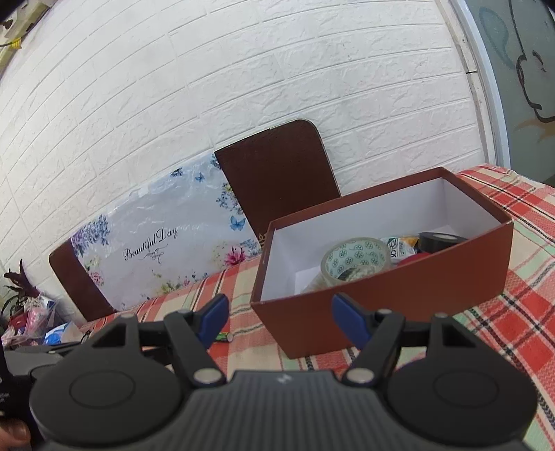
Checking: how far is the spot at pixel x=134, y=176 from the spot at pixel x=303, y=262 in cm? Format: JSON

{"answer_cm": 41.5}

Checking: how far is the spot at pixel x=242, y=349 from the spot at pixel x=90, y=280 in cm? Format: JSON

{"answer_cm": 52.7}

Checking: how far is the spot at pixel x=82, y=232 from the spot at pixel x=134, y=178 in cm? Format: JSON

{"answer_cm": 21.5}

